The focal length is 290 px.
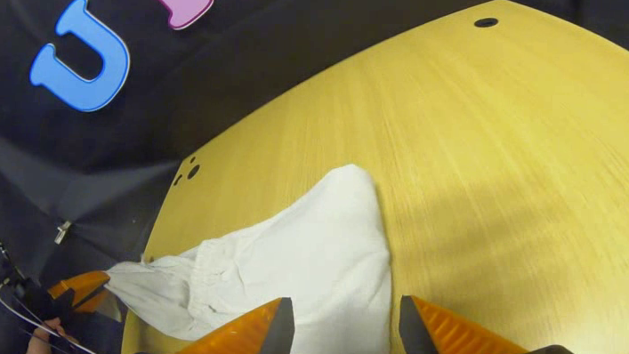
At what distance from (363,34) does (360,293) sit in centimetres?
64.0

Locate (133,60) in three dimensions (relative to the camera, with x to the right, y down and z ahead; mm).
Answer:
(-449, -321, 537)

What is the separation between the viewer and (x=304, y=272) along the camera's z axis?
0.915 feet

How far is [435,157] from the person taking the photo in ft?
1.00

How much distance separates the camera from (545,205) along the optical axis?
0.19m

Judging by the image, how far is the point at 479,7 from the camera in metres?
0.51

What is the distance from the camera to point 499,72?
33.0 cm

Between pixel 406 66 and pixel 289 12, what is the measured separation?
0.30 metres

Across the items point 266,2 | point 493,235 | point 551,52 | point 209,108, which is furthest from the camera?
point 209,108

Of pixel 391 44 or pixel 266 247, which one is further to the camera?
pixel 391 44

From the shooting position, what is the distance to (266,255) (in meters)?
0.32

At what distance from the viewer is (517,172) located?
226 millimetres

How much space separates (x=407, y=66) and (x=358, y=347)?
1.697 feet

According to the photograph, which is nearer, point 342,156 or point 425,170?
point 425,170

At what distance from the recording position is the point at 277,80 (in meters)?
0.69

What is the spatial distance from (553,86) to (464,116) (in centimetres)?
13.9

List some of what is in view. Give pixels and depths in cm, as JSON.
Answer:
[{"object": "trousers", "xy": [303, 271], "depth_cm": 28.0}]

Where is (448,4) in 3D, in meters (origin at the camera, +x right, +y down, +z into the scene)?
(0.321, -0.496, 0.528)
